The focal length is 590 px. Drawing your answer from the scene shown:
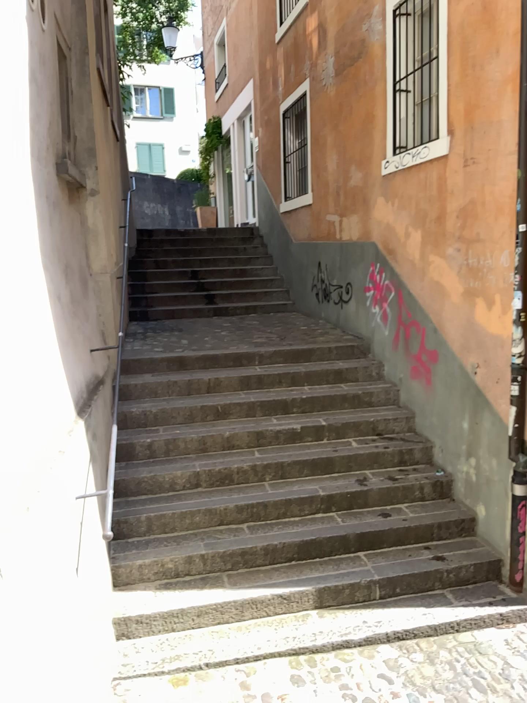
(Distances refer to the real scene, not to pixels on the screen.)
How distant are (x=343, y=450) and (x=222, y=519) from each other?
3.82 feet

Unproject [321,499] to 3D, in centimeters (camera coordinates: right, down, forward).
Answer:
(42, 110, 431)

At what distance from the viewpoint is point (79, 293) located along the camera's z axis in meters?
4.51

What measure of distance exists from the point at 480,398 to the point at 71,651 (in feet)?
9.76

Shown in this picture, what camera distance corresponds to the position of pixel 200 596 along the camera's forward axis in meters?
3.61

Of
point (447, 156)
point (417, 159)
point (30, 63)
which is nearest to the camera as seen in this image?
point (30, 63)

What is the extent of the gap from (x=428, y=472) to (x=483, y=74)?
2887 mm

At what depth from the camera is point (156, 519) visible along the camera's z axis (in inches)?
160

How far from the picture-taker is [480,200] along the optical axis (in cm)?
399

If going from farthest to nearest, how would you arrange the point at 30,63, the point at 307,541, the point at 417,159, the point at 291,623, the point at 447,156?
1. the point at 417,159
2. the point at 447,156
3. the point at 307,541
4. the point at 291,623
5. the point at 30,63

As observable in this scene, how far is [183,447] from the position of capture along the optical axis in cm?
458

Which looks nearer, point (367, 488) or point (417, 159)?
point (367, 488)

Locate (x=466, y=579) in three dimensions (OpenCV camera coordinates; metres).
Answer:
(1.36, 1.55, 3.96)

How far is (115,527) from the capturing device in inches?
157

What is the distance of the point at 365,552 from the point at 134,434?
197cm

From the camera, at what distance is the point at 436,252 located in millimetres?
4566

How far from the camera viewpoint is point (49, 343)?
122 inches

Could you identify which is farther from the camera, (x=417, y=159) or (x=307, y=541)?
(x=417, y=159)

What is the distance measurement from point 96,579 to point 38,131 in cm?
246

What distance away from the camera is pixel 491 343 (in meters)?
3.95

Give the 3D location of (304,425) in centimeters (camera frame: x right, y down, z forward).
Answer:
(34, 64, 491)

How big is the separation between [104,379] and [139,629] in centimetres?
194

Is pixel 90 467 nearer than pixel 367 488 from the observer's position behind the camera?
Yes
